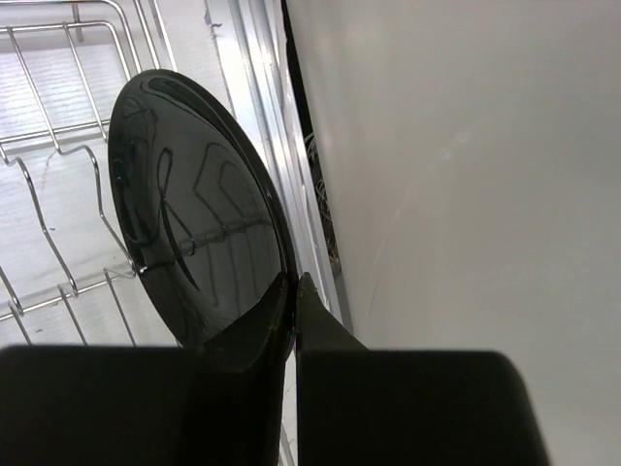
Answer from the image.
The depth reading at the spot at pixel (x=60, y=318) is 0.29 m.
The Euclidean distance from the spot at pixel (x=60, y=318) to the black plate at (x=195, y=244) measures 0.17 m.
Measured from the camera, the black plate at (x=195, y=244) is 0.19 m away.
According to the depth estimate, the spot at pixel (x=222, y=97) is 0.33 m from the camera.
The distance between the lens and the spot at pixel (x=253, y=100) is 0.36 m.
